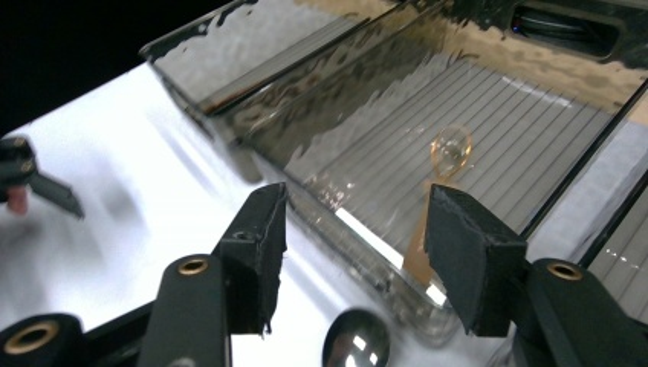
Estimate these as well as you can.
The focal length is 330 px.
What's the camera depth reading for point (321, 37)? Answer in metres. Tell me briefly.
0.410 m from the camera.

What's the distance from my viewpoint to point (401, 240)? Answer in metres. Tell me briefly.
Roughly 0.228 m from the viewpoint.

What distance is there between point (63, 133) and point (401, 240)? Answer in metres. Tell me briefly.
That's roughly 0.398 m.

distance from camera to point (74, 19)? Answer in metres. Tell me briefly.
0.489 m from the camera.

